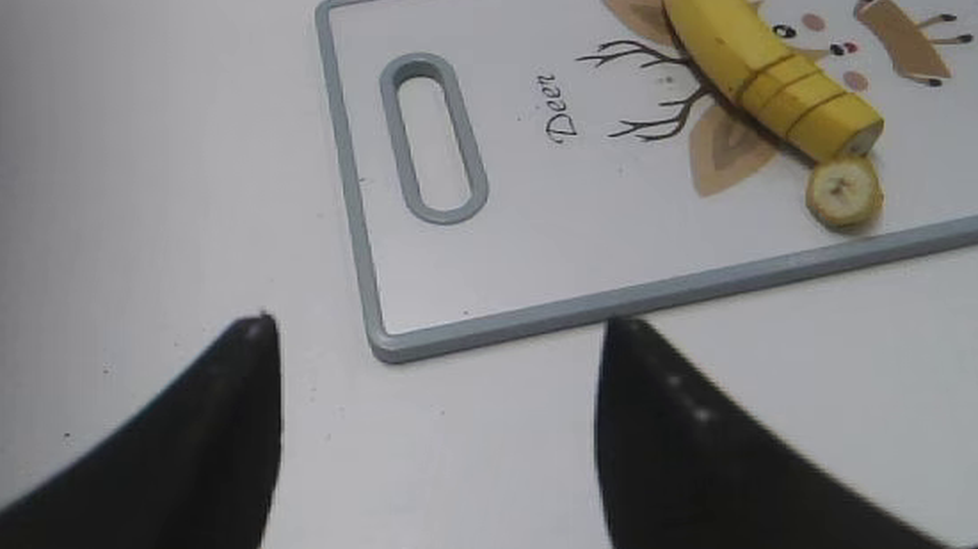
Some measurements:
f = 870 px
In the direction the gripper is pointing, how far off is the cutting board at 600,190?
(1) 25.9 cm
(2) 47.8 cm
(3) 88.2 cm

1

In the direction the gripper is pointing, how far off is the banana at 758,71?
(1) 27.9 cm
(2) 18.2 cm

1

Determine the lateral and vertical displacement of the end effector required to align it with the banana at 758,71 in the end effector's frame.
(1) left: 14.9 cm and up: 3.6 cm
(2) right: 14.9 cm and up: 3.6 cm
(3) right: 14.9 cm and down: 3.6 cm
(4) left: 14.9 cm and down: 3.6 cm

3

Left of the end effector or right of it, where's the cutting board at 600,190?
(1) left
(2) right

2

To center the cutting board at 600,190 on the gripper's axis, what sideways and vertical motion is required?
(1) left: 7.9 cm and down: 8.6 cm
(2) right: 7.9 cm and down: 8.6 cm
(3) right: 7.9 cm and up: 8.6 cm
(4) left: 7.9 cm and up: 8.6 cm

2

